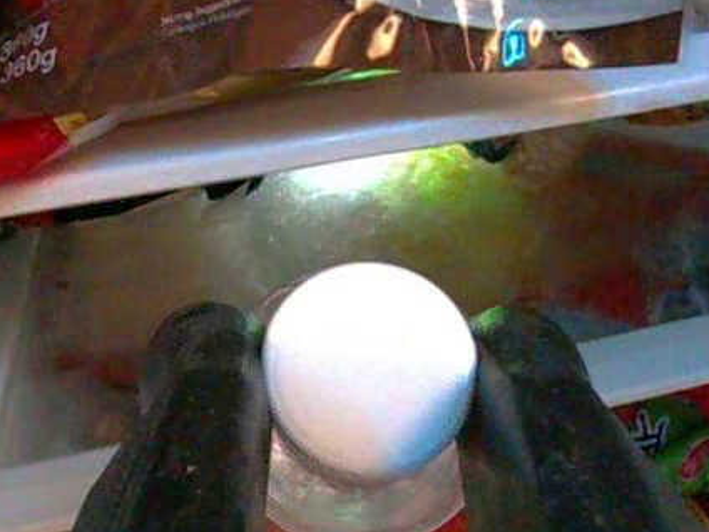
the white cap at x=368, y=348 depth value:
0.087 m.
the white cap at x=368, y=348 width:
0.027 m.
